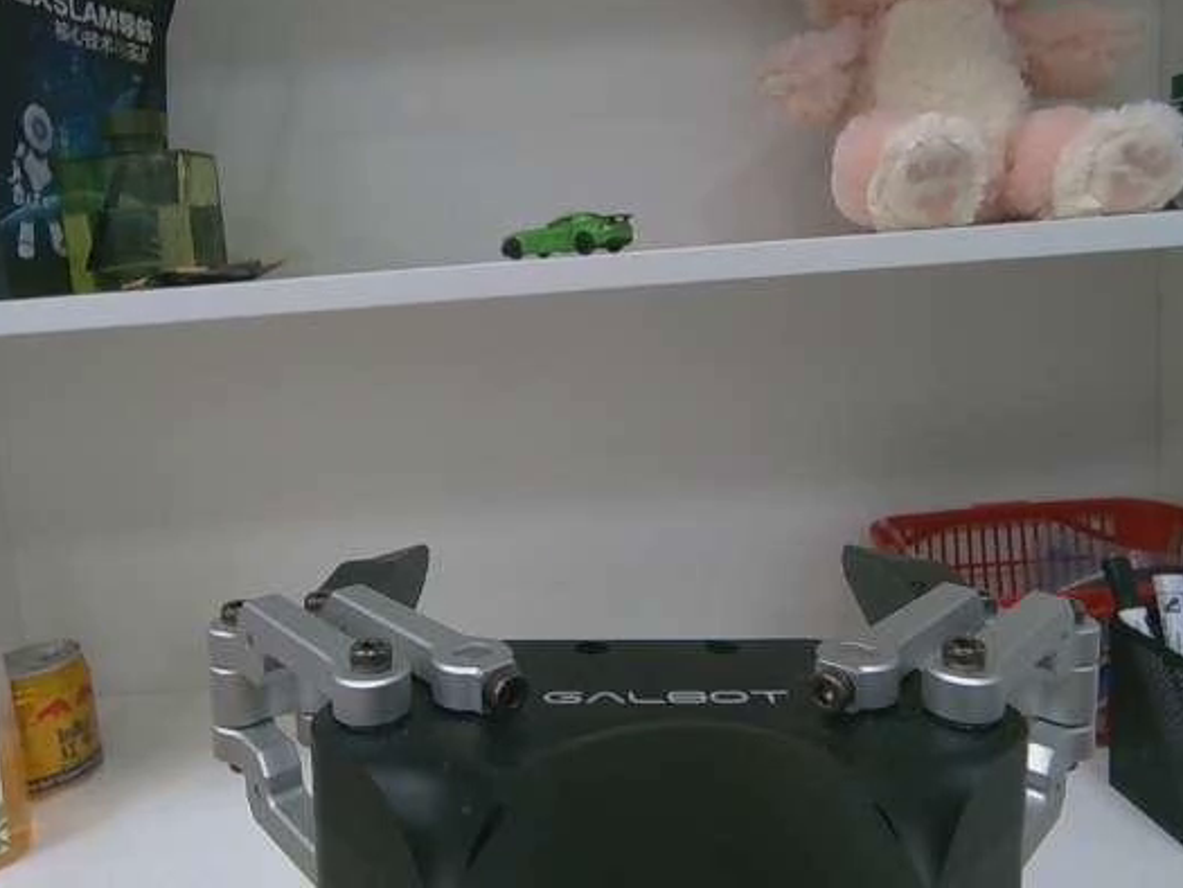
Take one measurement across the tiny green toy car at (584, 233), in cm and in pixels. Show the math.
Actual size ~ 7.7 cm
Edge pixels: (507, 238), (633, 230)
Size in the image = sqrt((633 - 507)**2 + (238 - 230)**2) = 126 px
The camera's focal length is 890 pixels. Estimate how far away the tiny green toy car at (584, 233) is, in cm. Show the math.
Depth = focal length * actual size / size in the image = 890 * 7.7 / 126 = 54.4 cm
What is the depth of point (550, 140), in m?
0.693
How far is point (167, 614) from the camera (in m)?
0.750
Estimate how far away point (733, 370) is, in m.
0.716
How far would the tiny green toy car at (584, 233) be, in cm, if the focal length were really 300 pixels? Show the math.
Depth = focal length * actual size / size in the image = 300 * 7.7 / 126 = 18.3 cm
